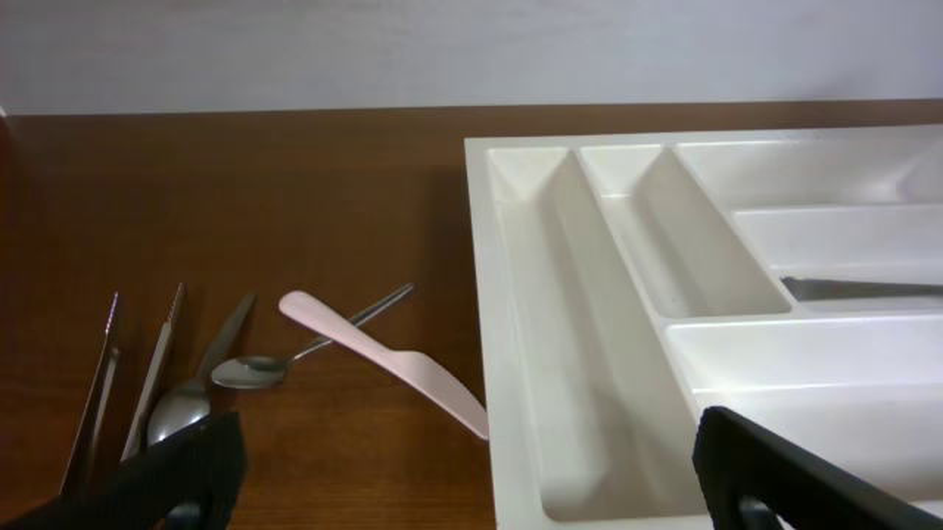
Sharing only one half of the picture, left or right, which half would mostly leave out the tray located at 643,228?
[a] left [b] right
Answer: [a]
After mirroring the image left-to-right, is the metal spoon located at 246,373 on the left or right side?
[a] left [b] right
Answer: [b]
